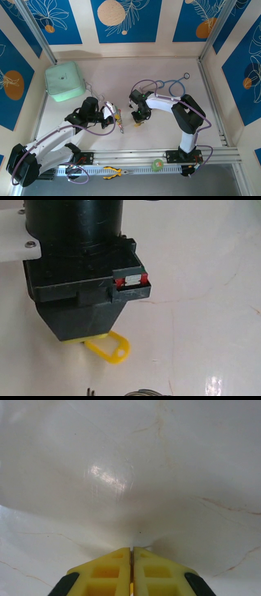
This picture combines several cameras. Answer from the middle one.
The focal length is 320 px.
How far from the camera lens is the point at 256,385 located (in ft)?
0.886

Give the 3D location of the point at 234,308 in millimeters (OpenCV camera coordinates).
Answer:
(95, 11, 312)

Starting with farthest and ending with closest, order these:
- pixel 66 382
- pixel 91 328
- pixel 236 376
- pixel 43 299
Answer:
pixel 236 376, pixel 66 382, pixel 91 328, pixel 43 299

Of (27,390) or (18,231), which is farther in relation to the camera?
(27,390)

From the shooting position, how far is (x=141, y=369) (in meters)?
0.258

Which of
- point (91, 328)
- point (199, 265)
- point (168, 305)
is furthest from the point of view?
point (199, 265)

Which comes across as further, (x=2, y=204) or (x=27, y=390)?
(x=2, y=204)

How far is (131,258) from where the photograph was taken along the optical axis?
0.179 meters

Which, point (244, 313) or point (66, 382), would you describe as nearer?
point (66, 382)

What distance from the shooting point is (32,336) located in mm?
257

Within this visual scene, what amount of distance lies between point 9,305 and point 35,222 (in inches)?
4.99

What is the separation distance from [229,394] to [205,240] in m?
0.173

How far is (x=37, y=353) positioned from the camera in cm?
24.9

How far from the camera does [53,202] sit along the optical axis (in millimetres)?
155

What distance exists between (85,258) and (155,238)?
0.188 meters

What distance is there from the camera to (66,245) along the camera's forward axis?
17.1 centimetres

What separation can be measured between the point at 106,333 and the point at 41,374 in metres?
0.062

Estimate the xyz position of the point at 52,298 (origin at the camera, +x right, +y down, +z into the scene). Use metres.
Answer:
(-0.041, 0.000, 0.164)

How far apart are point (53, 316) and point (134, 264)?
0.190 feet

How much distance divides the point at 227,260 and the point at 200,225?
0.054 metres

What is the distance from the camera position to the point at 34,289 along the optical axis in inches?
6.19

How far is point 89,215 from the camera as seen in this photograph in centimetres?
16.2

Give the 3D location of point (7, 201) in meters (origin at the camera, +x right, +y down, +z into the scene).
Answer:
(-0.137, -0.108, 0.348)
